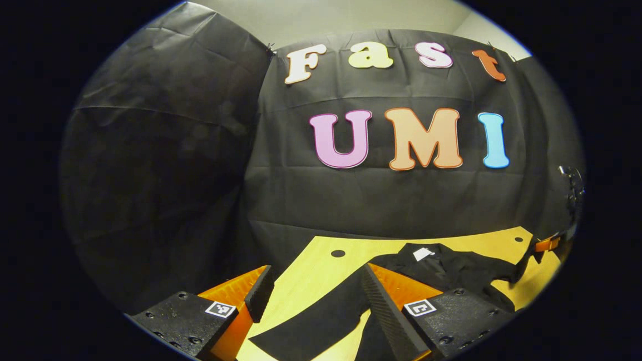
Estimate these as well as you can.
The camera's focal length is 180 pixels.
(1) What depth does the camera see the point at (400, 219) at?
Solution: 70.0 cm.
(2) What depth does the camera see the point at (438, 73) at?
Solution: 55.7 cm.
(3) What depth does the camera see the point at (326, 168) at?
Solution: 79.9 cm.
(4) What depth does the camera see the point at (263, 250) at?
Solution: 93.1 cm.
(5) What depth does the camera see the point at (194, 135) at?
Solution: 50.6 cm.
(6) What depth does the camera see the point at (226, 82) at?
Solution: 60.6 cm.
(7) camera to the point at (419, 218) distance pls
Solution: 67.3 cm.
